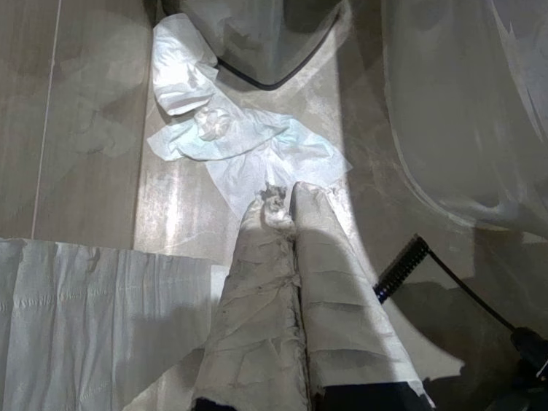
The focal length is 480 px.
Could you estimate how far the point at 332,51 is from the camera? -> 26.8 in or so.
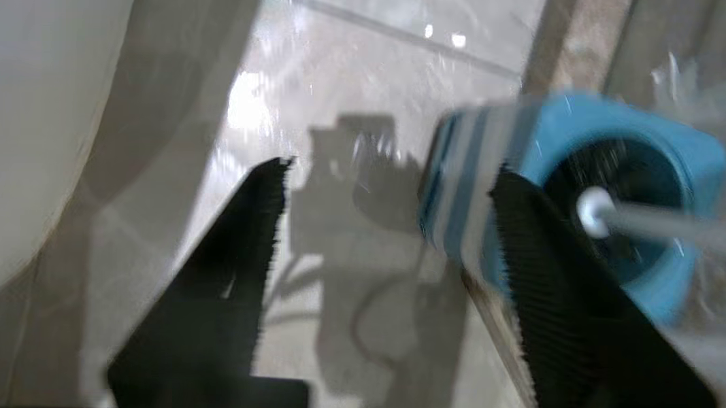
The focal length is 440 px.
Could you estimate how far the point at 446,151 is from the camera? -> 11.9 in or so.
